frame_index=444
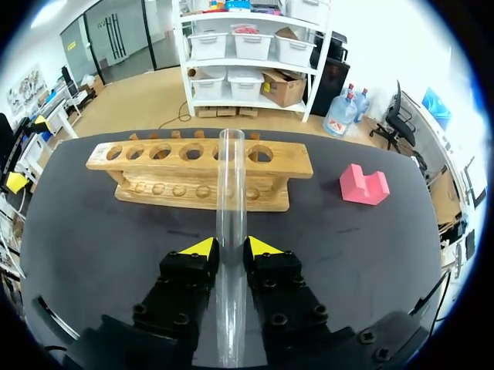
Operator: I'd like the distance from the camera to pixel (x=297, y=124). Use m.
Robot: 1.47
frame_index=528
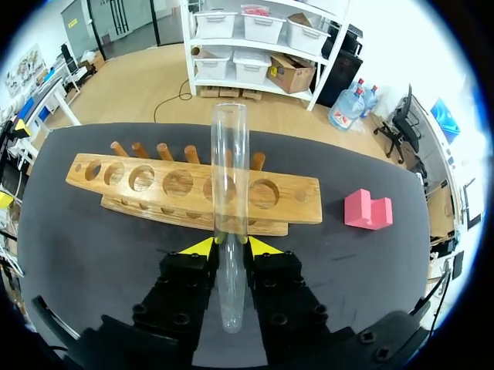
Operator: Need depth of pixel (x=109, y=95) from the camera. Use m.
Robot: 1.44
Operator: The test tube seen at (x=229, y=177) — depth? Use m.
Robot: 0.09
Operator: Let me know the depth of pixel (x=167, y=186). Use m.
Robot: 0.11
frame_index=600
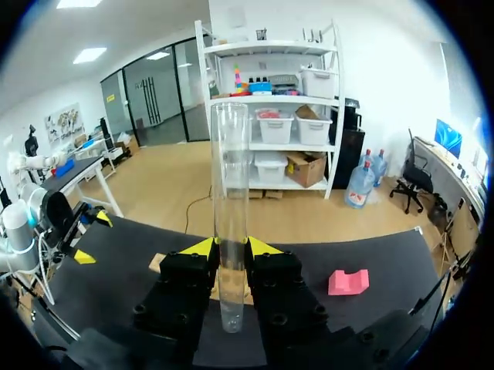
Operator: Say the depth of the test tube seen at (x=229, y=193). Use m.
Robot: 0.09
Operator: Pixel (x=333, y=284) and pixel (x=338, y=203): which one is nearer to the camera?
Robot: pixel (x=333, y=284)
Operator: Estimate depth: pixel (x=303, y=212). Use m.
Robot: 1.45
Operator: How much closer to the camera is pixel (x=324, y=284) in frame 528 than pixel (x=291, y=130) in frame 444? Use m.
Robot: 1.26
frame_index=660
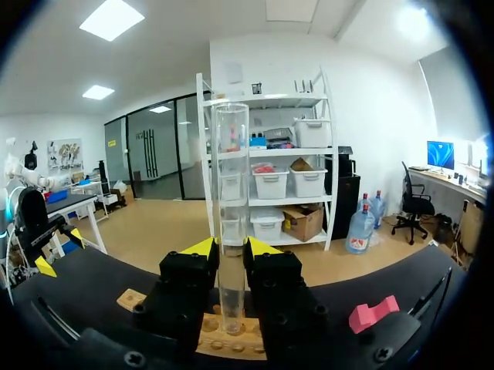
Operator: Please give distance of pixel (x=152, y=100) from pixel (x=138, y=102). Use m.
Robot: 0.56
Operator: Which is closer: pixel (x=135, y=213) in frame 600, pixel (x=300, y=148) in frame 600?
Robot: pixel (x=300, y=148) in frame 600
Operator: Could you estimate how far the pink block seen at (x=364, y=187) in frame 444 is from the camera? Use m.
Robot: 0.18
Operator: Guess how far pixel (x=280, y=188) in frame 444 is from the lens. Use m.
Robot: 0.18
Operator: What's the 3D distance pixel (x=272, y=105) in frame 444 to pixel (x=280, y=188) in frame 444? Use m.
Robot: 1.41
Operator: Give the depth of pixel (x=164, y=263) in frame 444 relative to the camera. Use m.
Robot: 0.07
